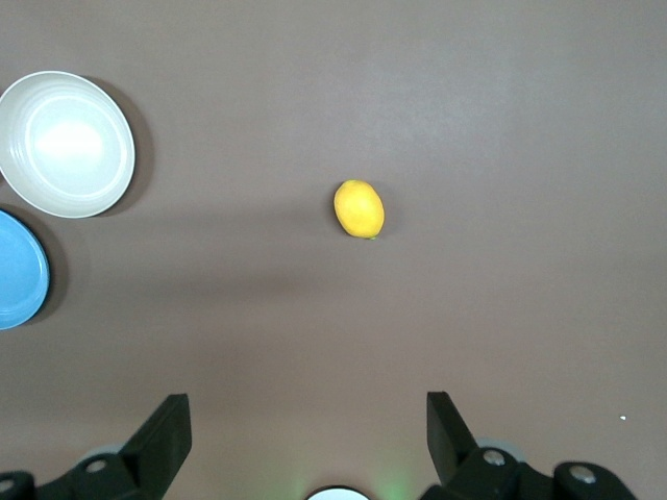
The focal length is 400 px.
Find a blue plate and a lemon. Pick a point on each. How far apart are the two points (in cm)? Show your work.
Blue plate: at (24, 266), depth ≈ 60.7 cm
Lemon: at (357, 203), depth ≈ 54.6 cm
Gap in the image plane ≈ 51.1 cm
Depth gap = 60.7 − 54.6 = 6.1 cm
Distance = √(gap in the image plane² + depth gap²) = √(51.1² + 6.1²) = 51.5 cm
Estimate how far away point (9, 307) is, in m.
0.62
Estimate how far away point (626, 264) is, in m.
0.60
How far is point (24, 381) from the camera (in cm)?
66.3
